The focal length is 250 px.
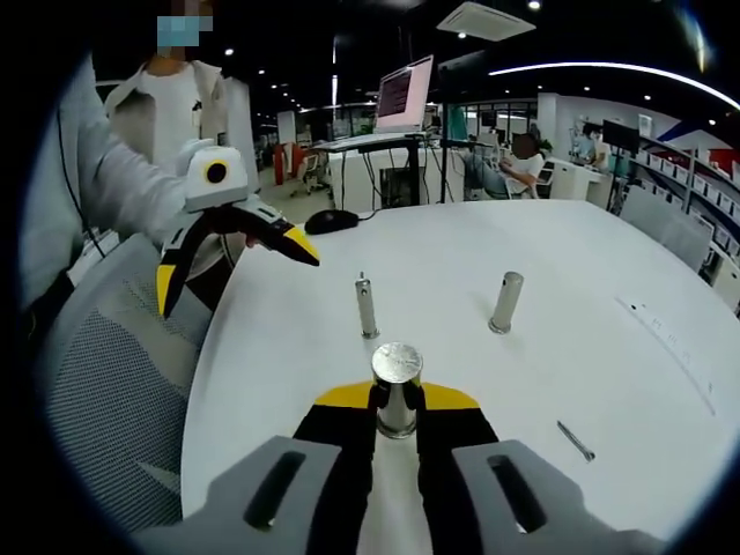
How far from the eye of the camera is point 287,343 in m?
0.23

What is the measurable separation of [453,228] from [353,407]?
0.43 metres

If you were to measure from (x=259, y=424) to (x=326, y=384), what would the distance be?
0.07 metres

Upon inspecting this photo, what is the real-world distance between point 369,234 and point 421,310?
0.23 metres

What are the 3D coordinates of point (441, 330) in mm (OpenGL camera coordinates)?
(56, -54, -245)

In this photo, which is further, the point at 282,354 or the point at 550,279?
the point at 550,279

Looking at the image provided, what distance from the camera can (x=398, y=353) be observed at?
0.313 ft

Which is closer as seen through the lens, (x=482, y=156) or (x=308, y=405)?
(x=308, y=405)

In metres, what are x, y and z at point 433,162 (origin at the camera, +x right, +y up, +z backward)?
(0.377, 0.943, -1.811)

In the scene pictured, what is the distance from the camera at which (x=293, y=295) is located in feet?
1.00

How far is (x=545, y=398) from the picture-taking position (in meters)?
0.16

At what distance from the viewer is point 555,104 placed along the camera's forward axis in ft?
10.62

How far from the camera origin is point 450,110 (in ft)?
4.64

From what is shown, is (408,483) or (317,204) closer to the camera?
(408,483)

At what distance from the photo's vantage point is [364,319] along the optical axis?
0.23 metres

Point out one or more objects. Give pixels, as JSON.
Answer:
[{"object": "mesh office chair", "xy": [127, 383]}, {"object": "loose cotter pin", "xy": [575, 442]}]

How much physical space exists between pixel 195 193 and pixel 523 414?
0.36 metres

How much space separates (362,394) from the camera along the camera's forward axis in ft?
0.31
